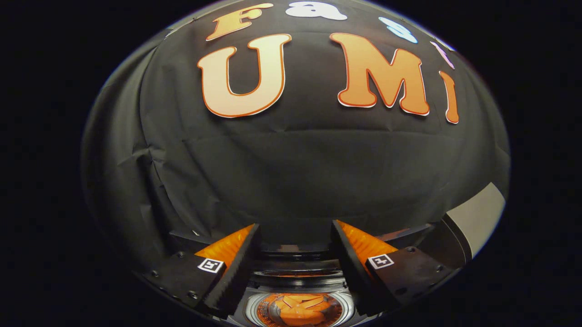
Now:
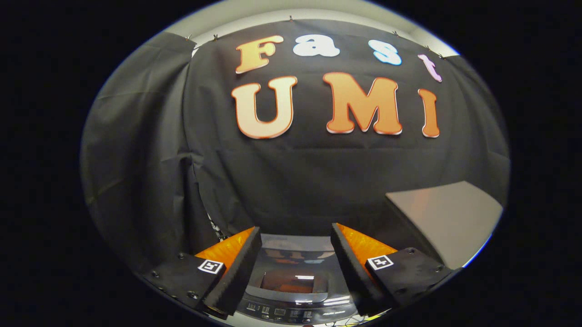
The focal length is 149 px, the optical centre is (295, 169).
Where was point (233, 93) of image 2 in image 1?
[199, 63]
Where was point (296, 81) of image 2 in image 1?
[289, 39]
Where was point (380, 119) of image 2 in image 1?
[407, 94]
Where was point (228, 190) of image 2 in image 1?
[203, 190]
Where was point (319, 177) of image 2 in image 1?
[325, 171]
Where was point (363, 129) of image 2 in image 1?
[388, 104]
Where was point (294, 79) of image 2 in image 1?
[287, 36]
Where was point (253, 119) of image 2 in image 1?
[226, 91]
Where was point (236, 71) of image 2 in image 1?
[207, 39]
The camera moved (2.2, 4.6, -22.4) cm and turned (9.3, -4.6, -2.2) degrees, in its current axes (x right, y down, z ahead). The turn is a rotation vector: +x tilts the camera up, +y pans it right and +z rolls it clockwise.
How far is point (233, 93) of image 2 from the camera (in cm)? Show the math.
Match in image 1: (199, 63)
Lens distortion: too large to triangulate
Estimated depth ≈ 62.7 cm
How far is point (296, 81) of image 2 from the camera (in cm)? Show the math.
Match in image 1: (289, 39)
Lens distortion: too large to triangulate
Estimated depth ≈ 56.8 cm
